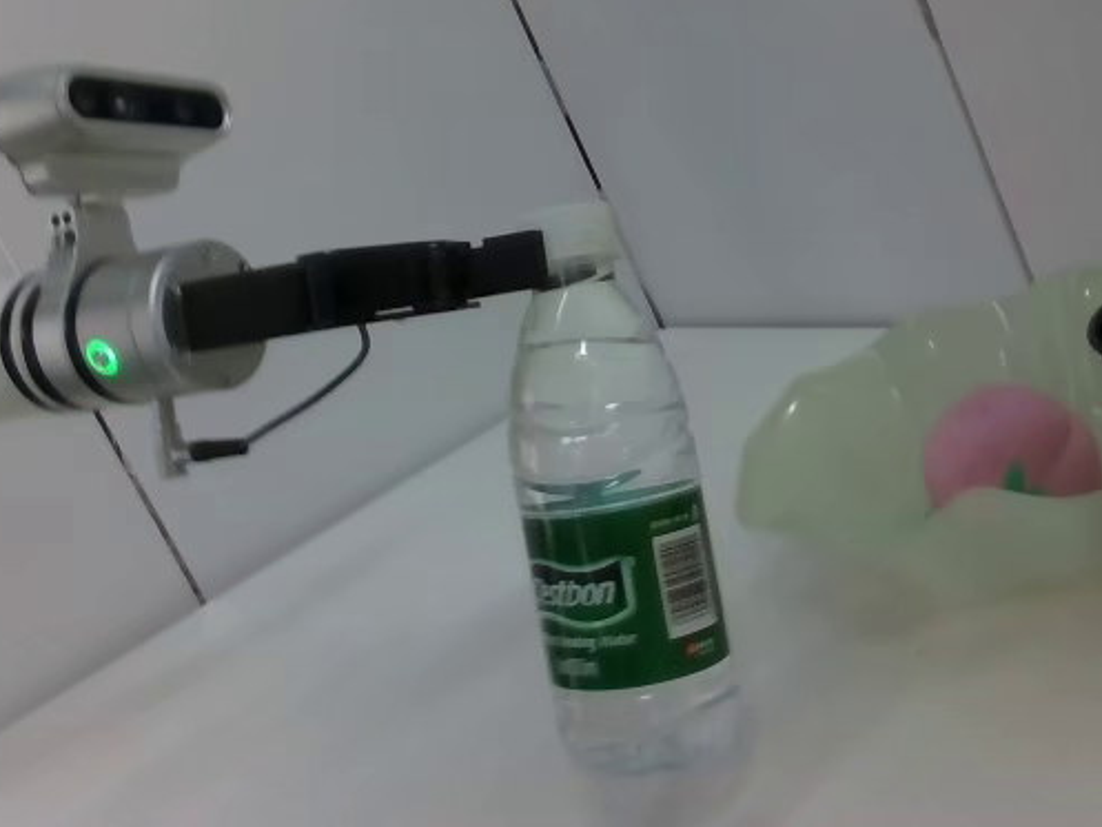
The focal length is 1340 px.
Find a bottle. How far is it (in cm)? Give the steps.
Pixel: (601, 440)
Edge pixels: (560, 207), (657, 768)
Span in the image = √((657 − 560)² + (768 − 207)²) = 569 px
True span ≈ 19.5 cm
Depth = focal length × true span / span in the image = 1340 × 19.5 / 569 = 45.9 cm
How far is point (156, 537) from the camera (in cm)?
91.4
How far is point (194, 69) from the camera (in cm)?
91.8
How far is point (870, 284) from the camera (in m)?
0.838
